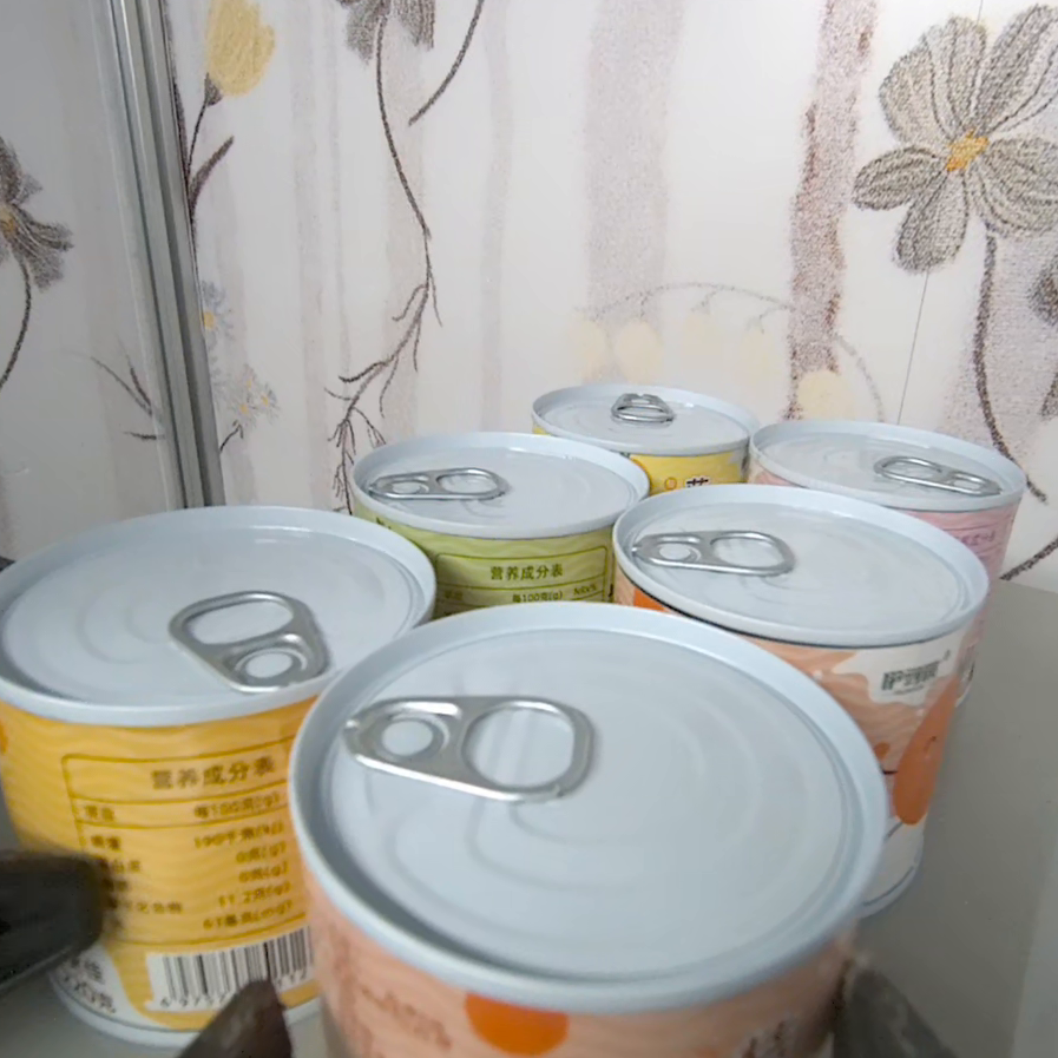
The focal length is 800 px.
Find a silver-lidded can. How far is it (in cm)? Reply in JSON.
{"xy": [587, 796], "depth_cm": 9.6}
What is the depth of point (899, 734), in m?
0.146
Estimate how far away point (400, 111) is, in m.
0.530
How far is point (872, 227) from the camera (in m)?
0.394
